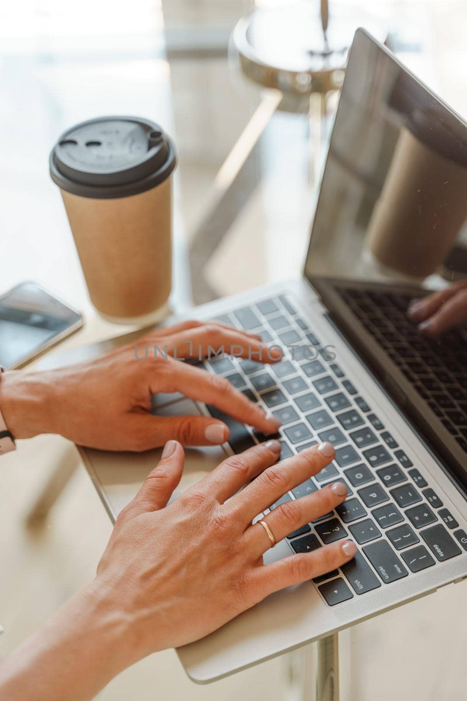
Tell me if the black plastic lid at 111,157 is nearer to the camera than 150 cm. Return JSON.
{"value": true}

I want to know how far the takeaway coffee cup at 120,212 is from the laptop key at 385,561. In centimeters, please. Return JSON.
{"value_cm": 29}

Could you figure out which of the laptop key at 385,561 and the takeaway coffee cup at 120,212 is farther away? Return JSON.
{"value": "takeaway coffee cup"}

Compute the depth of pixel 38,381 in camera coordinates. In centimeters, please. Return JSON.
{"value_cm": 68}

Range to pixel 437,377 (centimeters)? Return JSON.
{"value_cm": 62}

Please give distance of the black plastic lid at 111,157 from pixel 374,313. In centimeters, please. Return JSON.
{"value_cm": 21}

